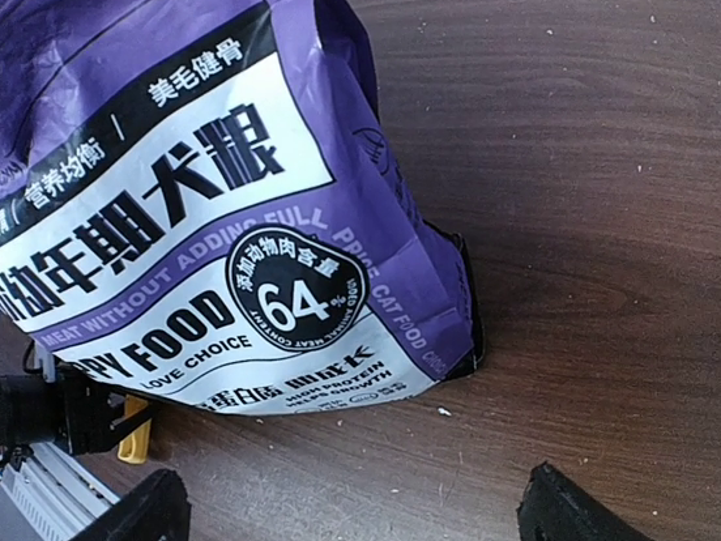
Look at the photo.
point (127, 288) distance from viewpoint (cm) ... 15.7
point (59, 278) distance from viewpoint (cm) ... 14.7
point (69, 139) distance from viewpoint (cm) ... 11.6
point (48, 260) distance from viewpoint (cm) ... 14.1
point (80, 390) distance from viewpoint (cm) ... 27.6
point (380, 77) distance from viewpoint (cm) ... 42.0
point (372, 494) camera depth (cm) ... 28.2
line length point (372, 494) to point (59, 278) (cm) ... 24.0
